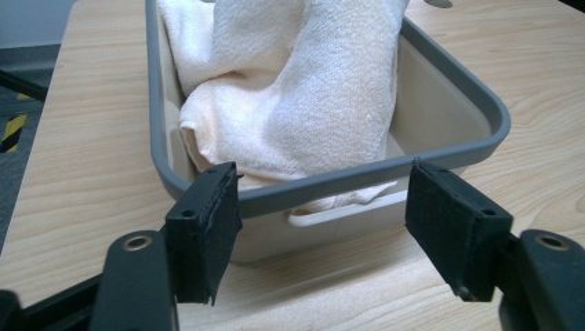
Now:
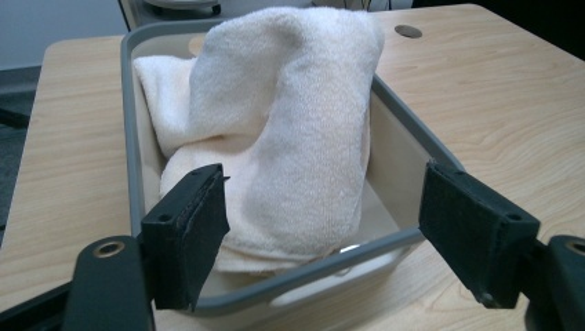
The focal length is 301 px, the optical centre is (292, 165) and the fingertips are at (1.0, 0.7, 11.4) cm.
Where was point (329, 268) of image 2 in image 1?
[351, 178]
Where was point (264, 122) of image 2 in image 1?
[288, 54]
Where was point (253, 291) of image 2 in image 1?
[275, 191]
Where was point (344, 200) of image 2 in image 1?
[370, 125]
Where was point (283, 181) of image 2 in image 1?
[308, 100]
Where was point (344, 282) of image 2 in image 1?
[366, 210]
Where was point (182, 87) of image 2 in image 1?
[206, 24]
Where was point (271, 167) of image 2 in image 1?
[295, 90]
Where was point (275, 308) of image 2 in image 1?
[294, 226]
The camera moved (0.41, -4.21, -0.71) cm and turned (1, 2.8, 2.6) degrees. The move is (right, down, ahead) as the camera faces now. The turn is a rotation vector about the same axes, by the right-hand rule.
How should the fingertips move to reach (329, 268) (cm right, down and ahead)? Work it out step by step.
In image 1: (351, 178)
Lens distortion: small
Corrected for the turn = (351, 178) rotated by (-1, -2.8, -2.6) degrees = (337, 181)
Parallax in y = 181 − 268 = -87 px
Pixels from centre = 181 − 165 = 16 px
Depth = (focal length × move down − pixels from centre × move ahead) / parallax = (301 × (-4.21) − 16 × (-0.71)) / (-87) = (-1267.21 − (-11.36)) / (-87) = -1255.85 / (-87) = 14.4 cm
Right of the camera = (x − centre x) × depth / focal length = (329 − 292) × 14.4 / 301 = 1.8 cm
Down from the camera = (y − centre y) × depth / focal length = (268 − 165) × 14.4 / 301 = 4.9 cm
Offset = (right, down, depth) − fingertips = (1.8, 4.9, 14.4) − (1.0, 0.7, 11.4) = (0.8, 4.2, 3.0) cm
Between the fingers? no
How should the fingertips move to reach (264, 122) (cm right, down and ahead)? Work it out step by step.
In image 1: (288, 54)
Lens distortion: small
Corrected for the turn = (288, 54) rotated by (-1, -2.8, -2.6) degrees = (268, 60)
Parallax in y = 60 − 122 = -62 px
Pixels from centre = 60 − 165 = -105 px
Depth = (focal length × move down − pixels from centre × move ahead) / parallax = (301 × (-4.21) − (-105) × (-0.71)) / (-62) = (-1267.21 − 74.55) / (-62) = -1341.76 / (-62) = 21.6 cm
Right of the camera = (x − centre x) × depth / focal length = (264 − 292) × 21.6 / 301 = -2.0 cm
Down from the camera = (y − centre y) × depth / focal length = (122 − 165) × 21.6 / 301 = -3.1 cm
Offset = (right, down, depth) − fingertips = (-2.0, -3.1, 21.6) − (1.0, 0.7, 11.4) = (-3.0, -3.8, 10.2) cm
Between the fingers? no
